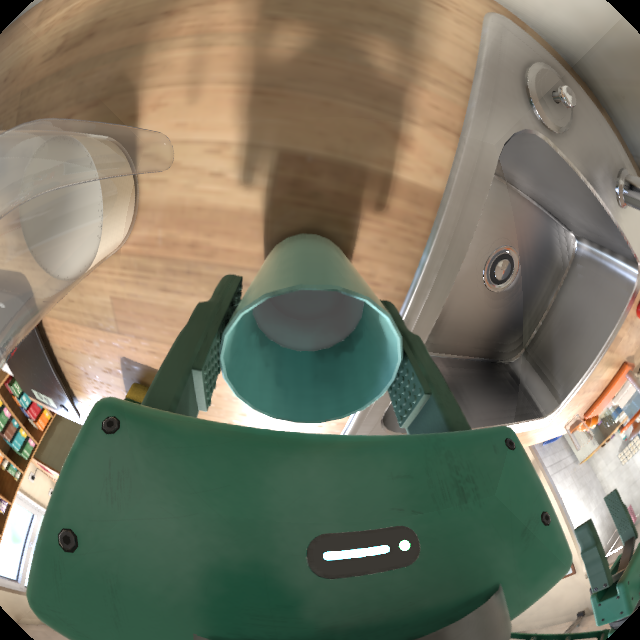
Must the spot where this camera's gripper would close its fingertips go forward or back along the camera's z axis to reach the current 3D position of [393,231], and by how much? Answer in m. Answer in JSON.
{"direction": "forward", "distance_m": 0.024}

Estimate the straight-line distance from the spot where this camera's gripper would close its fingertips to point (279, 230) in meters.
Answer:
0.06

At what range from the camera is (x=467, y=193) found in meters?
0.15

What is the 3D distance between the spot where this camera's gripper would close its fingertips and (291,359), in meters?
0.04

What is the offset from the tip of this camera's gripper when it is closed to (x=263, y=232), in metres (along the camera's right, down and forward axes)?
(-0.031, -0.047, 0.018)

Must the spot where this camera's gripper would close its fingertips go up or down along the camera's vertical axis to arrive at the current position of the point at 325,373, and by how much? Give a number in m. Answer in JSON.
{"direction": "down", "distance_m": 0.041}

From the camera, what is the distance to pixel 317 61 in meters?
0.10

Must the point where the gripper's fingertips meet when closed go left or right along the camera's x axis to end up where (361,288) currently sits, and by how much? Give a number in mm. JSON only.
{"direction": "right", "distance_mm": 21}

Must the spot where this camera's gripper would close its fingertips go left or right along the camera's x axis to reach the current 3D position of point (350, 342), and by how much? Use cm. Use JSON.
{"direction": "right", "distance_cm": 2.4}

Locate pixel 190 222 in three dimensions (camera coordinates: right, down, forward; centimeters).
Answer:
(-8.9, -6.7, 15.4)

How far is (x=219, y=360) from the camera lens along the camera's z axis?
0.09 metres

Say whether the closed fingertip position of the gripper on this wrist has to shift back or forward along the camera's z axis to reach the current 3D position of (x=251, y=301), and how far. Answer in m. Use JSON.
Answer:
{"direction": "back", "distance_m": 0.063}

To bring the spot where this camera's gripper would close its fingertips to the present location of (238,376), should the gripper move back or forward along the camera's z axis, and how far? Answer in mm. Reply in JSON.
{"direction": "back", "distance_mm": 36}

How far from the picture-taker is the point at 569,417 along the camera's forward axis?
0.43 meters

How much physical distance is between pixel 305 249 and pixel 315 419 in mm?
83

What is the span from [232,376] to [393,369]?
68mm

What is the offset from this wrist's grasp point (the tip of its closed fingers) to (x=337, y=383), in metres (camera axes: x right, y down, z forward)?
(0.016, 0.045, -0.011)

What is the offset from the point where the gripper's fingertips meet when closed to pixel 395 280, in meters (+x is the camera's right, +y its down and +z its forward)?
(0.064, -0.019, 0.045)

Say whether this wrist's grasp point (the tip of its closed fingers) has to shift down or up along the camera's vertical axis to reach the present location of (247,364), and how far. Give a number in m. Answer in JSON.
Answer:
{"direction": "down", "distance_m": 0.033}

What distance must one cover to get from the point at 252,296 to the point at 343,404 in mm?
70
